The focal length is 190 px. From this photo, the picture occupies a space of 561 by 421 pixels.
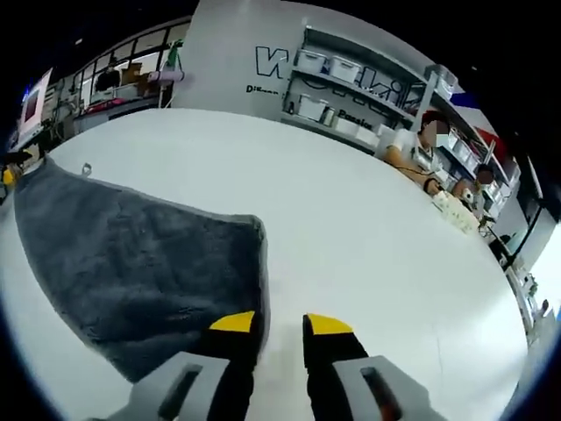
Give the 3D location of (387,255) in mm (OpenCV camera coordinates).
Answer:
(146, 42, 222)

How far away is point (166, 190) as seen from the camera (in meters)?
0.21

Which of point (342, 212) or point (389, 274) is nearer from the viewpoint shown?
point (389, 274)

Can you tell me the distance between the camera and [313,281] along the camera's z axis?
165mm

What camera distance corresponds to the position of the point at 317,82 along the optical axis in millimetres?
1803

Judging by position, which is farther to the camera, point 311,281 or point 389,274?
point 389,274

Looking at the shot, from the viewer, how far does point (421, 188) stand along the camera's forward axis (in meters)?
0.71

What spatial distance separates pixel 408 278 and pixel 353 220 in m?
0.12

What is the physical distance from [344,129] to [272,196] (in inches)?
75.02

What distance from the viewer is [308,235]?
0.21 m

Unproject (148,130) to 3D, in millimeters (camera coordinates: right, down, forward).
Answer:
(-407, -292, 400)

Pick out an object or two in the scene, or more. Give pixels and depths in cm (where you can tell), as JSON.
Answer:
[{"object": "round white table", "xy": [368, 246], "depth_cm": 22.8}, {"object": "towel", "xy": [140, 263], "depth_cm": 12.1}, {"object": "small loop tag", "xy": [85, 168]}]

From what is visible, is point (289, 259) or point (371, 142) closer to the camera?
point (289, 259)

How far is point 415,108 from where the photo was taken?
166.5 centimetres

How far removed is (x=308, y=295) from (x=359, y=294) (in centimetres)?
5.7

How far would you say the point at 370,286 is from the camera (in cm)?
17.5

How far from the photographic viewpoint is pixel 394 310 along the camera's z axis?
15.5 cm

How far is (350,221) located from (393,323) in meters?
0.16
